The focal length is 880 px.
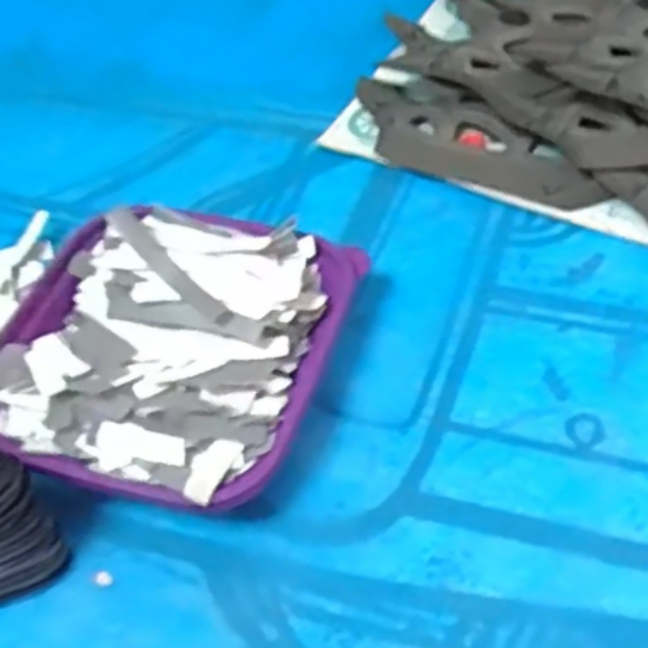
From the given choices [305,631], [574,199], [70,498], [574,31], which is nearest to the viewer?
[305,631]

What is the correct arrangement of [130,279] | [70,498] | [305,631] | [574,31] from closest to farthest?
[305,631], [70,498], [130,279], [574,31]

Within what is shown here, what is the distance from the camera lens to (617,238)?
54.5 cm

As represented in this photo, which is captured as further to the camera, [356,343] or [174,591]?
[356,343]

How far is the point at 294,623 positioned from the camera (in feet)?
1.393

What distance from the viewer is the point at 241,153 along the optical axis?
2.103 ft

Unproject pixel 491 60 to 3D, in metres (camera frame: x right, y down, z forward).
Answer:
(0.124, -0.195, 0.640)

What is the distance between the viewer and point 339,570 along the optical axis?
1.428 ft

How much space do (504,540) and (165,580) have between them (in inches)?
6.72

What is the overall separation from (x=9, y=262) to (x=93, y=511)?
0.211 m

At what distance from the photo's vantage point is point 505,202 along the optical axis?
582 mm

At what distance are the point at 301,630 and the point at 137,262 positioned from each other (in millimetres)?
223

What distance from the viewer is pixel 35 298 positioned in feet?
1.783

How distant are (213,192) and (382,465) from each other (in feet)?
0.839

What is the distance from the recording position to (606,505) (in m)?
0.433

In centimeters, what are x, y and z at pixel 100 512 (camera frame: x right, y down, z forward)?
(-11.6, 9.9, 46.9)

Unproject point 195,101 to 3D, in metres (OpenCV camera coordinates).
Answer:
(-0.100, -0.173, 0.689)

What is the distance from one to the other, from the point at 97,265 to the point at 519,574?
0.296 meters

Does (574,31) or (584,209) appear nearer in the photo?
(584,209)

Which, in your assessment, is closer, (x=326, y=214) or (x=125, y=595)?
(x=125, y=595)

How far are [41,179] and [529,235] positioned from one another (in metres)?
0.373

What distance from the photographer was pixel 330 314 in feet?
1.640

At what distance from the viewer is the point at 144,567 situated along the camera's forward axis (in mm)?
454
